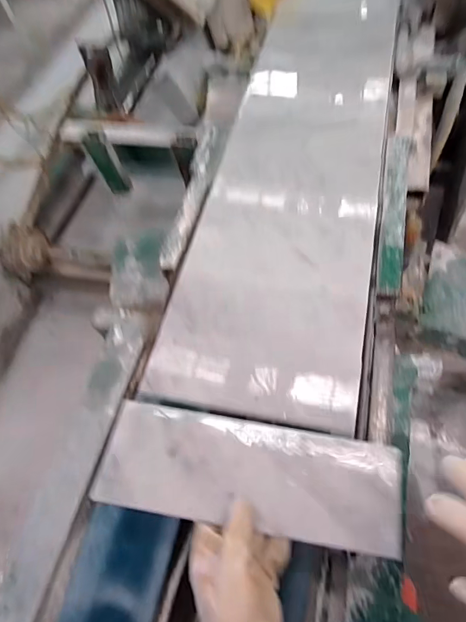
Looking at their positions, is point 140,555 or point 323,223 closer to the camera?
point 140,555

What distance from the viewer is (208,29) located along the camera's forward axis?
1.084 metres

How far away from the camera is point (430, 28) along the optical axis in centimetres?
97.0

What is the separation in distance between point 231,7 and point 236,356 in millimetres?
942

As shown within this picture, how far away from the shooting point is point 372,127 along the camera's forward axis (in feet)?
2.502

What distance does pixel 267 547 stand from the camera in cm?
40.4

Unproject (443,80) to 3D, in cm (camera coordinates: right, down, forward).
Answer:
(45.8, -50.2, 84.2)

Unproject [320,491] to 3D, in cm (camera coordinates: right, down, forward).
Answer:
(9.0, 18.2, 41.1)

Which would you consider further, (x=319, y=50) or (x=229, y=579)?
(x=319, y=50)

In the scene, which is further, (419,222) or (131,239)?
(131,239)

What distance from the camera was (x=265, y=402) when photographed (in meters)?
0.553

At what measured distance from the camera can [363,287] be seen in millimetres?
605

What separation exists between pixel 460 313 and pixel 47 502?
3.035ft

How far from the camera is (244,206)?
71.8 cm

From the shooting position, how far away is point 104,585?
498 mm

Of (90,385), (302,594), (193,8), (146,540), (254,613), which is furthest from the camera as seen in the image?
(193,8)

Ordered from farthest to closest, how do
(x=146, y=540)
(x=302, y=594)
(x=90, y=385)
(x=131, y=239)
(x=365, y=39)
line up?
(x=131, y=239)
(x=365, y=39)
(x=90, y=385)
(x=146, y=540)
(x=302, y=594)

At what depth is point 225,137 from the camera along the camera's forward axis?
32.94 inches

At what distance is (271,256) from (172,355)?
21.9 cm

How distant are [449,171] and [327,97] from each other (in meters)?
0.891

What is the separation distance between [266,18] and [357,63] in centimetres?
33.8

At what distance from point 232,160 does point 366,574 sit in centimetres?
68.6

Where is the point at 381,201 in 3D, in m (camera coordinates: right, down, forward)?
(0.257, -0.189, 0.680)
